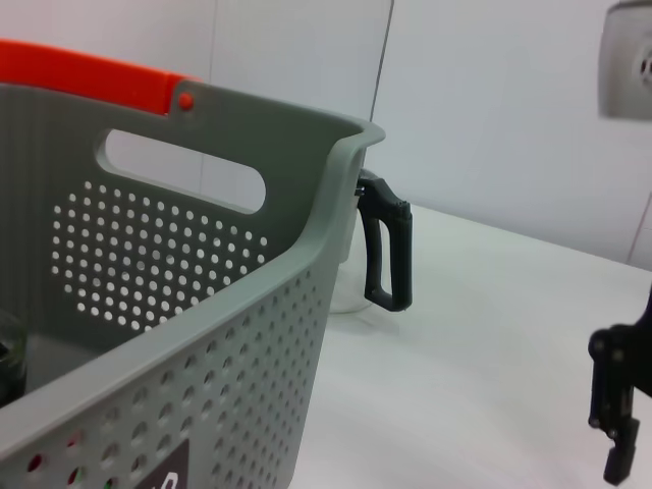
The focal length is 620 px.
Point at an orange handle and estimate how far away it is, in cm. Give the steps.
Location: (92, 70)
Endpoints: (85, 96), (94, 55)
Size in pixels = sqrt((94 - 85)^2 + (96 - 55)^2) = 42 px
Real size ≈ 2.4 cm
Distance = focal length * real size / size in pixels = 620 * 2.4 / 42 = 35.4 cm
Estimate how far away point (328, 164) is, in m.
0.229
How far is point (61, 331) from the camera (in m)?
0.412
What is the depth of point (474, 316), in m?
0.570
